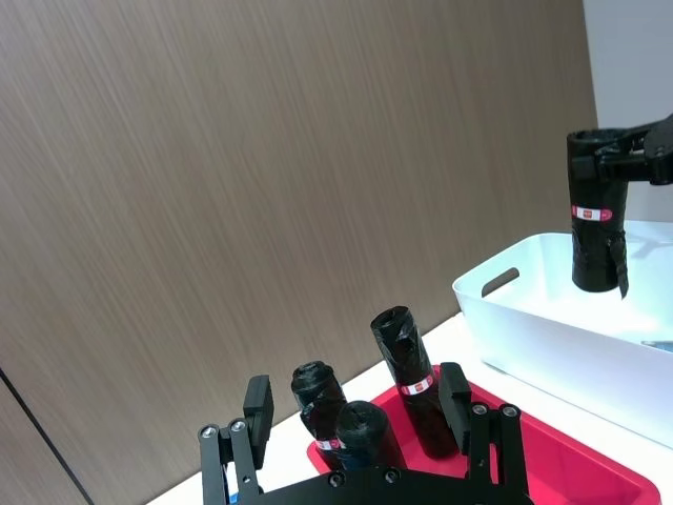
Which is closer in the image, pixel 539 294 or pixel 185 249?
pixel 185 249

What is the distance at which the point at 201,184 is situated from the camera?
49.7 cm

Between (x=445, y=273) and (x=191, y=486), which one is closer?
(x=191, y=486)

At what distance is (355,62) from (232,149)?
21.0 cm

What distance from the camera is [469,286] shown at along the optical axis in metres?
0.562

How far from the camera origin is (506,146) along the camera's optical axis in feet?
2.304

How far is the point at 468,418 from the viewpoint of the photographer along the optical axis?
0.155 m

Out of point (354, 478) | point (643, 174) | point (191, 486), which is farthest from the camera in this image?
point (191, 486)

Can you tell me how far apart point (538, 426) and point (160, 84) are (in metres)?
0.516

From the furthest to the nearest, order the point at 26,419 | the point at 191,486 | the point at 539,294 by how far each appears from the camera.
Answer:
the point at 539,294, the point at 191,486, the point at 26,419

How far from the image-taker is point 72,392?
46.1 cm

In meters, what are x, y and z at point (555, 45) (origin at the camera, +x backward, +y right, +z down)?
(-0.721, 0.381, -0.355)

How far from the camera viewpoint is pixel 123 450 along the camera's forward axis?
493mm

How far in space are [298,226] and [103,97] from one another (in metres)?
0.266

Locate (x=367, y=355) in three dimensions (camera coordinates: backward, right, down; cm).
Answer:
(-63.4, 4.4, 16.4)

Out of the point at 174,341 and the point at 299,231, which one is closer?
the point at 174,341

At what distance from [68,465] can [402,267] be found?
49.2cm

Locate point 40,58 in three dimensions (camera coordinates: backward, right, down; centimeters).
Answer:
(-41.4, -30.1, -19.1)

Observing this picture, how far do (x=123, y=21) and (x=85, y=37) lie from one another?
42mm

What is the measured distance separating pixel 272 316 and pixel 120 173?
0.832 feet

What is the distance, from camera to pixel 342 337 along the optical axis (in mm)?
609

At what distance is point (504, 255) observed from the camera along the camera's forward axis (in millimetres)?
594

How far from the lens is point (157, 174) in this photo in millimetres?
474
